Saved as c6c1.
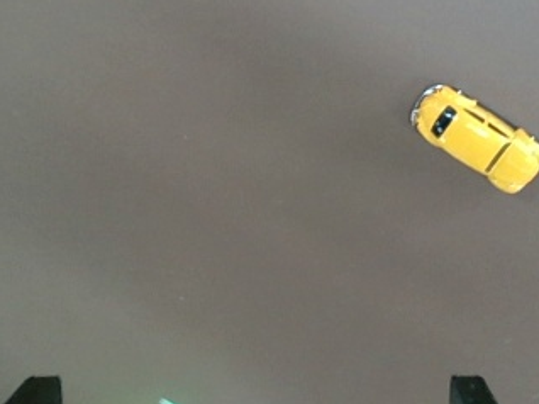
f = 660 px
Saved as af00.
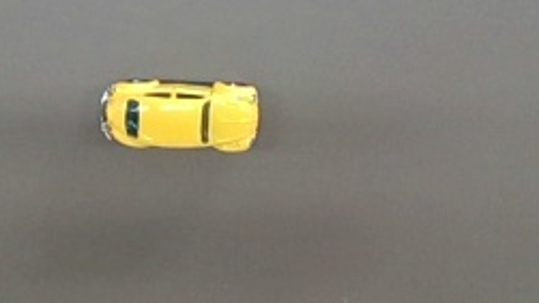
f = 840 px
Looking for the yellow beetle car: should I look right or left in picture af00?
Left.
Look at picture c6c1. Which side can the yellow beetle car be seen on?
Right.
